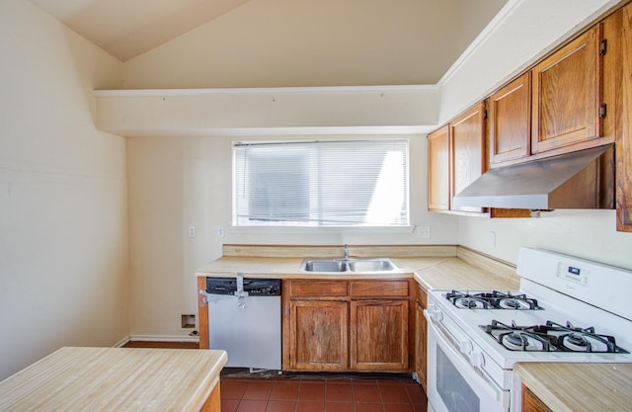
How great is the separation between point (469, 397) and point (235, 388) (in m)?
1.71

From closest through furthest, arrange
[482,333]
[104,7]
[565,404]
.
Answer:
[565,404], [482,333], [104,7]

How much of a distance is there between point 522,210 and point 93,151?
10.6 feet

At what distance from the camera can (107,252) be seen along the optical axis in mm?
2586

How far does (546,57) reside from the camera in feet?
4.06

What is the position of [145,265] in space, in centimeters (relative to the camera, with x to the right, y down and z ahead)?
(-171, 59, 288)

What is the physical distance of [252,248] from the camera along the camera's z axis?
2844 millimetres

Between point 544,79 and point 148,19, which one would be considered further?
point 148,19

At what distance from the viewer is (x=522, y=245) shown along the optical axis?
186 cm

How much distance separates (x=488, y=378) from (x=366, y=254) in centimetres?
172

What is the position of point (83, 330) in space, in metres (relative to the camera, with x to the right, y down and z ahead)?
(-1.87, 1.00, 2.30)

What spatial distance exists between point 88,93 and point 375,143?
101 inches

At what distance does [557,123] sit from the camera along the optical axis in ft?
3.88

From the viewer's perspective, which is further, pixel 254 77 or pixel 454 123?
pixel 254 77

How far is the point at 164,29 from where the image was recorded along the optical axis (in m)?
2.59

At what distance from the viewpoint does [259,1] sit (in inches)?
106

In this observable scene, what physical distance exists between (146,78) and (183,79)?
1.18 ft

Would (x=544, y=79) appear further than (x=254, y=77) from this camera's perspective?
No

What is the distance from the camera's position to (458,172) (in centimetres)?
208

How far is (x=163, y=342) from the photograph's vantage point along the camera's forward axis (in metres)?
2.85

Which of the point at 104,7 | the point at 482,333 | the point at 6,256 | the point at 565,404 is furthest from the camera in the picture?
the point at 104,7

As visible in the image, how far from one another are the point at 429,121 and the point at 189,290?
2753 mm

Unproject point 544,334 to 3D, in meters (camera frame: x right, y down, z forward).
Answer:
(0.93, 0.52, 1.16)
